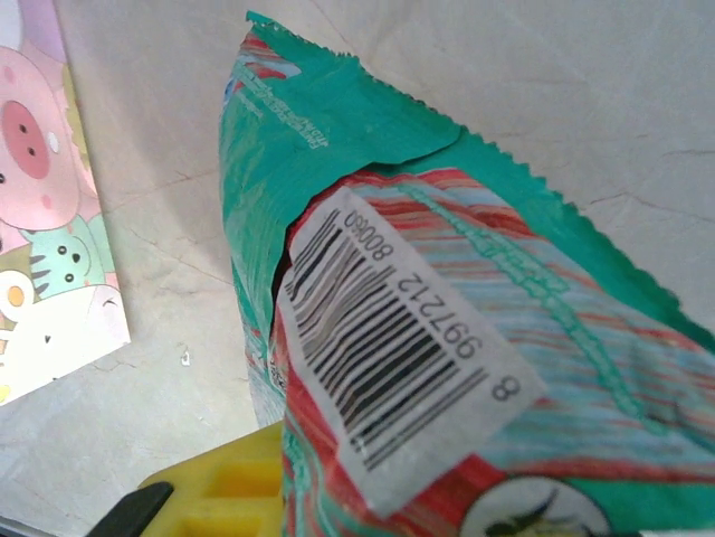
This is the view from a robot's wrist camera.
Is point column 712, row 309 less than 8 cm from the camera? No
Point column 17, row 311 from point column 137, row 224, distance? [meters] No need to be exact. 0.06 m
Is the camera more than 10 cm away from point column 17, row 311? Yes
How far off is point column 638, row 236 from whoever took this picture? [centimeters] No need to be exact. 14 cm
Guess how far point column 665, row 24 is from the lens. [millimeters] 124 mm
